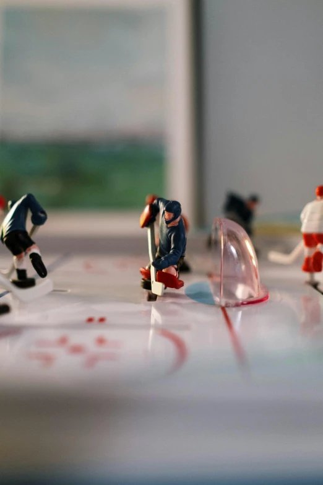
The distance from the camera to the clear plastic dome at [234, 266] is 13.7 inches.
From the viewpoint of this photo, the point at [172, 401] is 9.3 inches away.
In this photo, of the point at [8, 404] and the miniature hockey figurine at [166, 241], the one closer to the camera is the point at [8, 404].
